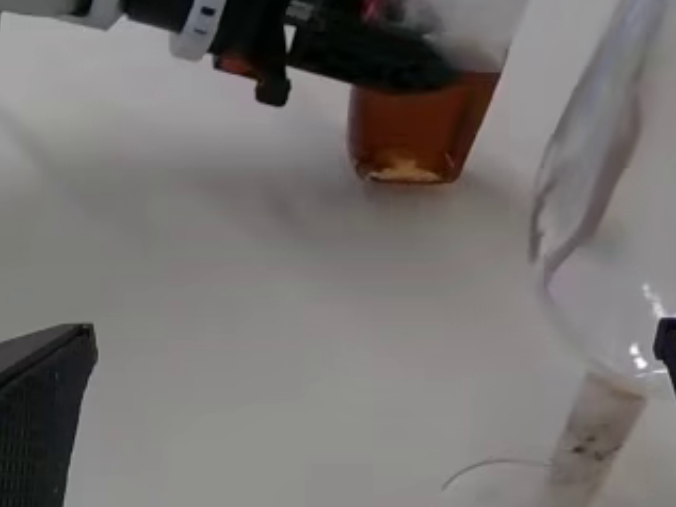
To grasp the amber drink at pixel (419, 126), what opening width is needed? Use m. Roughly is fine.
Approximately 0.06 m.
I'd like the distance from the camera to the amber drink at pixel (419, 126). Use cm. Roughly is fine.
Roughly 39 cm.
